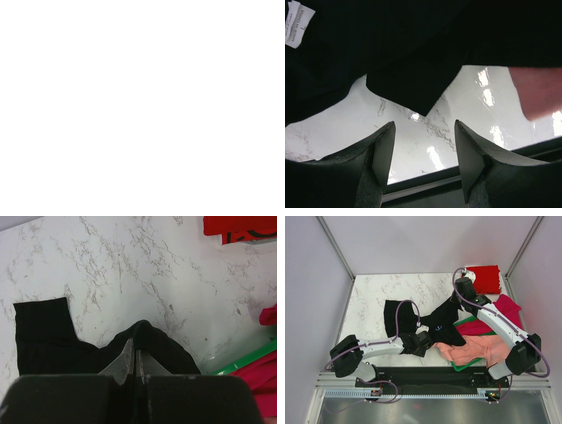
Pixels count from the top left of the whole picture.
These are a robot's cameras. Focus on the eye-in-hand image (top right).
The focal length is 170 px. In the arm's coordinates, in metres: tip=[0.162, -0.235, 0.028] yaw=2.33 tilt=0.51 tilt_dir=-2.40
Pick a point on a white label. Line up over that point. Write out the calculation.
White label: pixel (299, 23)
Going straight down, the gripper lands at: (424, 117)
Gap right in the picture ≈ -0.095 m
Gap up in the picture ≈ 0.083 m
Picture right, in the arm's axes = (cos(yaw), sin(yaw)) = (cos(2.33), sin(2.33)) = (-0.688, 0.725)
Picture up, in the arm's axes = (-sin(yaw), cos(yaw)) = (-0.725, -0.688)
Move = gap right · picture right + gap up · picture up = -0.095 · (-0.688, 0.725) + 0.083 · (-0.725, -0.688) = (0.005, -0.126) m
Target = tip + move = (0.162, -0.235) + (0.005, -0.126) = (0.167, -0.361) m
Length of the move = √(0.005² + (-0.126)²) = 0.126 m
Lined up before moving (within 0.02 m)? 0.126 ≥ 0.02, so no
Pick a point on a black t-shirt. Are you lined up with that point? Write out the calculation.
Black t-shirt: pixel (423, 99)
Going straight down, the gripper lands at: (424, 117)
Gap right in the picture ≈ -0.001 m
Gap up in the picture ≈ 0.020 m
Picture right, in the arm's axes = (cos(yaw), sin(yaw)) = (cos(2.33), sin(2.33)) = (-0.688, 0.725)
Picture up, in the arm's axes = (-sin(yaw), cos(yaw)) = (-0.725, -0.688)
Move = gap right · picture right + gap up · picture up = -0.001 · (-0.688, 0.725) + 0.020 · (-0.725, -0.688) = (-0.014, -0.014) m
Target = tip + move = (0.162, -0.235) + (-0.014, -0.014) = (0.148, -0.249) m
Length of the move = √((-0.014)² + (-0.014)²) = 0.01980 m
Lined up (within 0.02 m)? 0.01980 < 0.02, so yes
